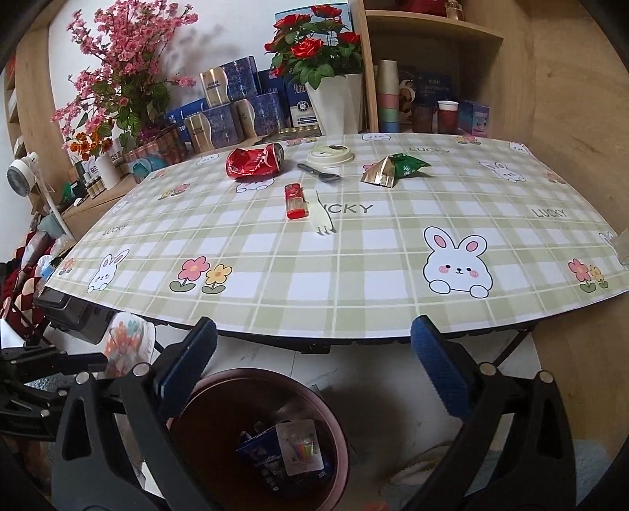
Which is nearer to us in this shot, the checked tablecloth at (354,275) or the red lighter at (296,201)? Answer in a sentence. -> The checked tablecloth is closer.
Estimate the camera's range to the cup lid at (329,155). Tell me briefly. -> Roughly 40.7 cm.
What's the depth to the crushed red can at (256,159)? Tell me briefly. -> Maybe 40.1 cm.
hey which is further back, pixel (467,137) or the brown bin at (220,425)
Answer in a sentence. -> Pixel (467,137) is deeper.
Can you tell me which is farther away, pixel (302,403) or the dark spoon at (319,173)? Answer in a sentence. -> The dark spoon at (319,173) sits farther back.
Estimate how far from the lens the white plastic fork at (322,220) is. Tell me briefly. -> Maybe 28.4 cm.
